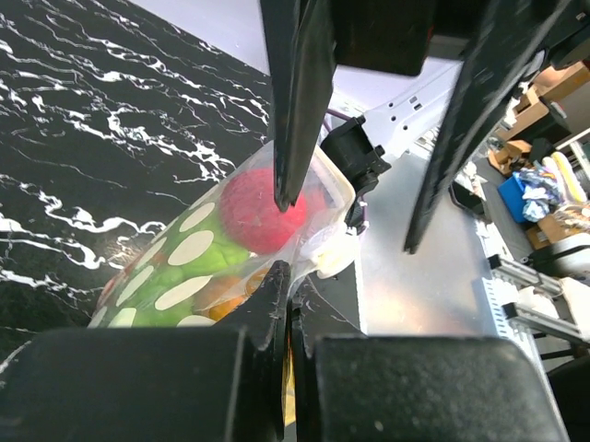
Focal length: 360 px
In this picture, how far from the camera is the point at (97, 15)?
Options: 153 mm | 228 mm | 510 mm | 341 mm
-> 510 mm
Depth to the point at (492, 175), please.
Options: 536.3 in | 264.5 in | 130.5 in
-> 130.5 in
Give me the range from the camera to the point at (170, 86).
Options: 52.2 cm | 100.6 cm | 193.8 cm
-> 52.2 cm
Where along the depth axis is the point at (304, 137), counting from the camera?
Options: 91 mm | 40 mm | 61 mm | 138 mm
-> 138 mm
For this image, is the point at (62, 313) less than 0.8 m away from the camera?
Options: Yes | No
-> Yes
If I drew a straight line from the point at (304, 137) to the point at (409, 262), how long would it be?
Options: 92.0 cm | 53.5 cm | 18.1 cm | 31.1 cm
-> 53.5 cm
